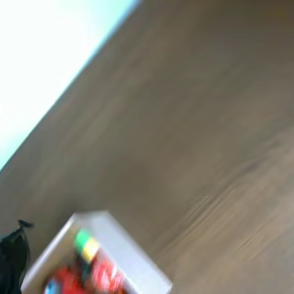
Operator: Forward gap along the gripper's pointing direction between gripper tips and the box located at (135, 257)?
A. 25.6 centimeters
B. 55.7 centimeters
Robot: A. 25.6 centimeters
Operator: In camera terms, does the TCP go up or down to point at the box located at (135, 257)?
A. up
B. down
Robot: B. down
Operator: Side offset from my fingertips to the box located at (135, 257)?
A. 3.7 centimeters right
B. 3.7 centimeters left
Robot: B. 3.7 centimeters left
